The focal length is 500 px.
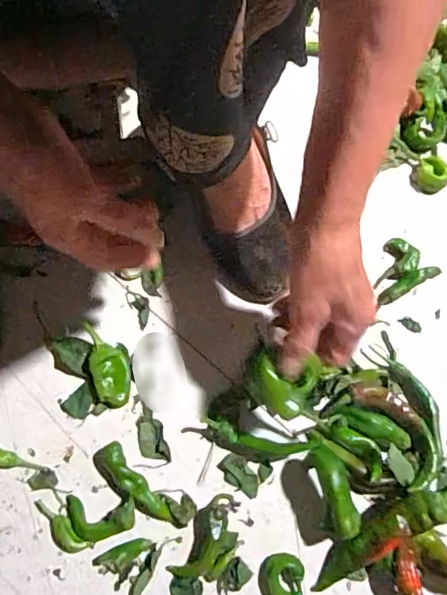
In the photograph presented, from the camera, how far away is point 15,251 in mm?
513

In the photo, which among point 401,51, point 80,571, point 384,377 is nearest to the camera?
point 401,51

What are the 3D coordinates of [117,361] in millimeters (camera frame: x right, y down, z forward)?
(-100, 60, 468)

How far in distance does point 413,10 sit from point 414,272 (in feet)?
0.888

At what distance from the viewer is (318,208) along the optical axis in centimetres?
34.6

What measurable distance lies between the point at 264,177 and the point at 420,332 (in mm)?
217

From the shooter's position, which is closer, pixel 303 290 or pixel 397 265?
pixel 303 290

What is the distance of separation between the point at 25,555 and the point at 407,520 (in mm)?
330

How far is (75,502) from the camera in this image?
44.1 cm

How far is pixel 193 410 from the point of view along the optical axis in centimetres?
47.2

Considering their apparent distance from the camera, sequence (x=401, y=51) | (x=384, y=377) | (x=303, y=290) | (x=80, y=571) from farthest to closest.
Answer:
(x=384, y=377) > (x=80, y=571) > (x=303, y=290) > (x=401, y=51)

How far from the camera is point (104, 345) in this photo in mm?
475

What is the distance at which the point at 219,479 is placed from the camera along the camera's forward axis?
1.489 feet

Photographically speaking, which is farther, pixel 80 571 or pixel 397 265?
pixel 397 265

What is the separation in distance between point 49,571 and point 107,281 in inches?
10.66

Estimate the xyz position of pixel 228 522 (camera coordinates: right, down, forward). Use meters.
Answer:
(0.004, 0.199, 0.439)

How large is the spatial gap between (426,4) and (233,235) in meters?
0.247

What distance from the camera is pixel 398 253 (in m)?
0.526

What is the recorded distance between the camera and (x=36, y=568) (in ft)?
1.405

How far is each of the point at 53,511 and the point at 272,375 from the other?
236 millimetres

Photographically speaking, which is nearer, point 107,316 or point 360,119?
point 360,119

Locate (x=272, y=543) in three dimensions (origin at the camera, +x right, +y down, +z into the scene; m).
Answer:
(0.043, 0.218, 0.439)

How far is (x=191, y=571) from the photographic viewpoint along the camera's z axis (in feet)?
1.390
